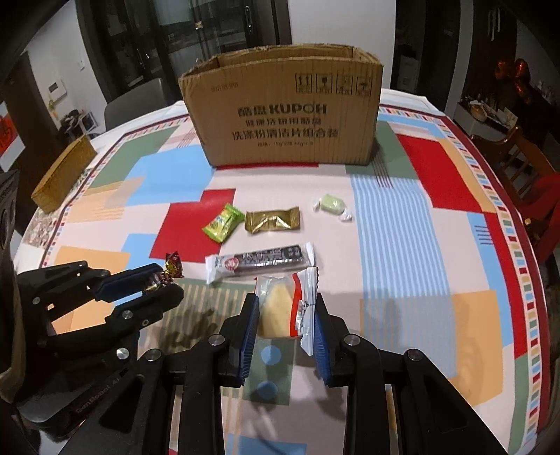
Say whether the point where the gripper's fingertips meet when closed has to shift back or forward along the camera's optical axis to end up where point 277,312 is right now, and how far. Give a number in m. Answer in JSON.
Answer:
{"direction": "back", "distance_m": 0.019}

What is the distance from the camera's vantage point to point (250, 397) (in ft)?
0.469

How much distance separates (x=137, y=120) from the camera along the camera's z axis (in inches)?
22.32

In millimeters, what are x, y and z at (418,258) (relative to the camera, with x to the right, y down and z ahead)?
(141, 18, 193)

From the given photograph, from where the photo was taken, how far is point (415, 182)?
252mm

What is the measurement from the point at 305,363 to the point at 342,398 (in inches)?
1.78

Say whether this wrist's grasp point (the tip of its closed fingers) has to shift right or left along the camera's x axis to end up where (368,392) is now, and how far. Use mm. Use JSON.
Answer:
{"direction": "right", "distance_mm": 25}

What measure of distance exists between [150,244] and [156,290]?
0.146 metres

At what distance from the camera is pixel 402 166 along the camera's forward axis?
27.1 cm

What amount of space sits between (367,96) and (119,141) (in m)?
0.702

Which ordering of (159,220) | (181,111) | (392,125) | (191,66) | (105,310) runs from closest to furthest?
(105,310) < (159,220) < (392,125) < (181,111) < (191,66)

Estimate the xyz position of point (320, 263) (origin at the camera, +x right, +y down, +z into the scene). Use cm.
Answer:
(3.6, 2.2, 20.3)

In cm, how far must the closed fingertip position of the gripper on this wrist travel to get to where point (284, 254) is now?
7.0

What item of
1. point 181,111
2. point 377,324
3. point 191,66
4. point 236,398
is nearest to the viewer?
point 236,398

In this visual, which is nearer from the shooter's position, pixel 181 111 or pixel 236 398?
pixel 236 398

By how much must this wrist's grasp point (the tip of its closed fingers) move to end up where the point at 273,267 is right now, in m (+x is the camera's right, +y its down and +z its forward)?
(-0.010, -0.012, 0.065)

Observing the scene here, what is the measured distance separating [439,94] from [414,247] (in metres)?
2.986

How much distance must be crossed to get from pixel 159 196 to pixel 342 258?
0.271 metres

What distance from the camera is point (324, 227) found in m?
0.225

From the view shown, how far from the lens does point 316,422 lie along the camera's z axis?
12.6 centimetres

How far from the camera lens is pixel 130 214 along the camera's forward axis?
273mm

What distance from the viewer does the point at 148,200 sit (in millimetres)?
285

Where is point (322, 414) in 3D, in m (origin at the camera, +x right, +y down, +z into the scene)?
(0.032, 0.139, 0.130)

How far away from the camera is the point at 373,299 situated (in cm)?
17.8

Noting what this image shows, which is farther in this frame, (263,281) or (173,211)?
(173,211)

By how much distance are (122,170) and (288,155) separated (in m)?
0.373
